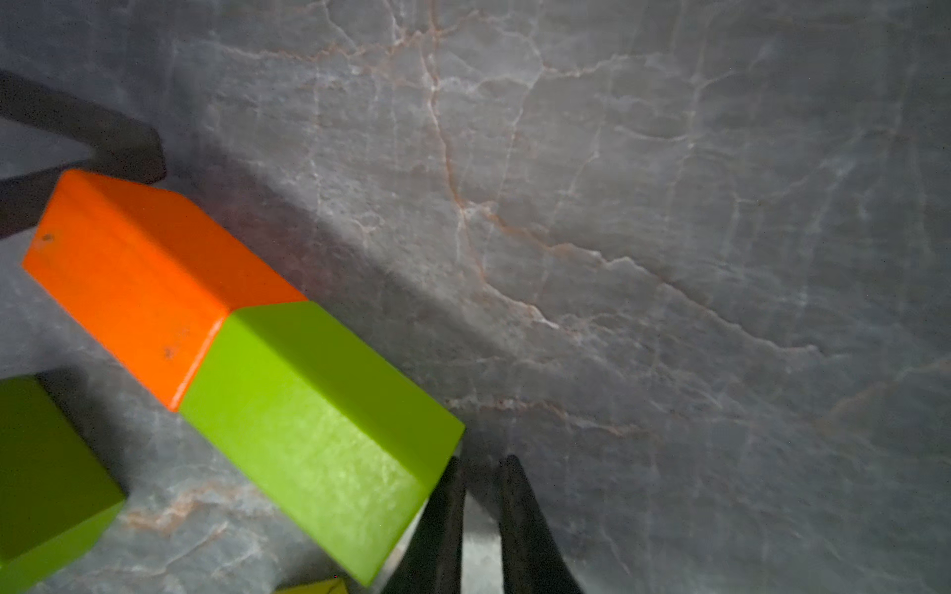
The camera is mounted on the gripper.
What two moves in the plane at right angles to the fingers would put the TCP in line with the bigger-looking green brick seen at 338,436 in meters? Answer: 0.031 m to the left, then 0.028 m up.
Distance, please: fingertips to the painted wooden orange brick seen at 146,271. Measure in meters. Answer: Approximately 0.098 m.
How far away does the bigger-looking green brick seen at 338,436 sit from the point where this was shot in meters? Answer: Approximately 0.074 m.
